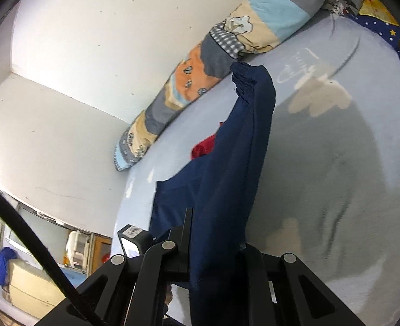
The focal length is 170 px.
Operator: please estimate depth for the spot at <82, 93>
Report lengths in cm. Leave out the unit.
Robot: 115.6
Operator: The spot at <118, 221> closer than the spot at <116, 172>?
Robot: yes
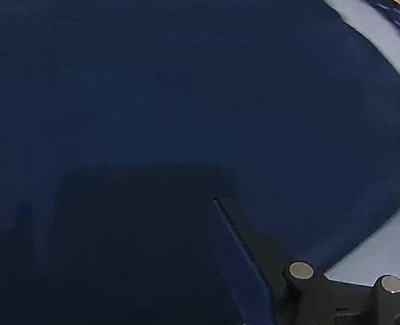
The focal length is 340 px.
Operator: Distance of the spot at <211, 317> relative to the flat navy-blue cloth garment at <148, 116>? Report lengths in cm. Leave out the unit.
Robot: 13.4
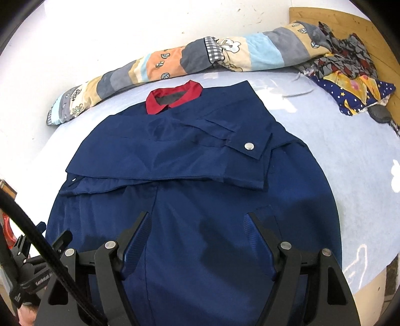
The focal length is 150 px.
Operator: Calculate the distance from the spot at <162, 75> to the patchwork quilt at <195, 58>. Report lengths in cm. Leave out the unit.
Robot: 17.0
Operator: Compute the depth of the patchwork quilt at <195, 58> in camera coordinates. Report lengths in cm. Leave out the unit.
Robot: 47.9
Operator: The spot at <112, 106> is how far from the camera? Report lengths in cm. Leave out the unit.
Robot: 55.5
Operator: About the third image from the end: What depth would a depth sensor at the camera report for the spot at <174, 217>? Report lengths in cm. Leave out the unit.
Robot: 40.2
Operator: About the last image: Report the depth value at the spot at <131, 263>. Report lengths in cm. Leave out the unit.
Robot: 6.8
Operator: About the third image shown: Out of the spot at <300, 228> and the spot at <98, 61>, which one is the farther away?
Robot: spot at <98, 61>
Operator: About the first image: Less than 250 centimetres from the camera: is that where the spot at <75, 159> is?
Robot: yes
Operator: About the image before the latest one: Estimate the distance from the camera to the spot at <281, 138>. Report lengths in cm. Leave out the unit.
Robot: 26.5
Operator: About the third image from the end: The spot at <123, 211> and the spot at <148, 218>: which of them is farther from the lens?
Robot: spot at <123, 211>
